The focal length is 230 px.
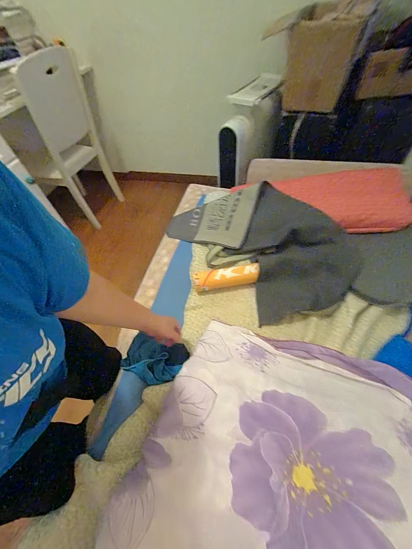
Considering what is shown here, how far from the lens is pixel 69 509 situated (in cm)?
49.5

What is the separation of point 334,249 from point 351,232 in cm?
11.3

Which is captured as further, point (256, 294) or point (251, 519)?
point (256, 294)

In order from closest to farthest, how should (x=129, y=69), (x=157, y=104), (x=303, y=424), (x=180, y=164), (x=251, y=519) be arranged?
(x=251, y=519) → (x=303, y=424) → (x=129, y=69) → (x=157, y=104) → (x=180, y=164)

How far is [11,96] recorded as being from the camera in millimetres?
1112

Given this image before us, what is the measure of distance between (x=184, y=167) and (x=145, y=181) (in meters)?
0.399

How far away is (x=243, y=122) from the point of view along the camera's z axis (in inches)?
44.31

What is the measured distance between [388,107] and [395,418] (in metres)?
1.327

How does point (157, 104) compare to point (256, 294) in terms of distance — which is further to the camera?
point (157, 104)

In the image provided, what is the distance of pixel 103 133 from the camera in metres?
1.577

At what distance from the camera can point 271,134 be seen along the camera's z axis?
138.9 centimetres

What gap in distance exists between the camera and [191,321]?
30.24 inches

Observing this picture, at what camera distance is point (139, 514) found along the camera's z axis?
0.405 meters

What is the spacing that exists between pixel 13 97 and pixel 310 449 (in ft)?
5.895

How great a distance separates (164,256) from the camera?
948 millimetres

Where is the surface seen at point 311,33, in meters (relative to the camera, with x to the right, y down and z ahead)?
(0.416, -0.949, 0.940)

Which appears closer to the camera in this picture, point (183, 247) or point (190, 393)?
point (190, 393)

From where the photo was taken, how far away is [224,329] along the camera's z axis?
2.334 feet

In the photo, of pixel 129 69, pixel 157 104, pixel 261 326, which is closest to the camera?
pixel 261 326

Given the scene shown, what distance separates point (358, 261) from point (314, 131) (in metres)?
0.863

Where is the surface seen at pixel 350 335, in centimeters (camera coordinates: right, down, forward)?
(41.5, 17.9, 67.0)

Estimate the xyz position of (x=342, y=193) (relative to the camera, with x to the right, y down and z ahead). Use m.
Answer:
(0.542, -0.322, 0.940)

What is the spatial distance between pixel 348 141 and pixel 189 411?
1542 mm
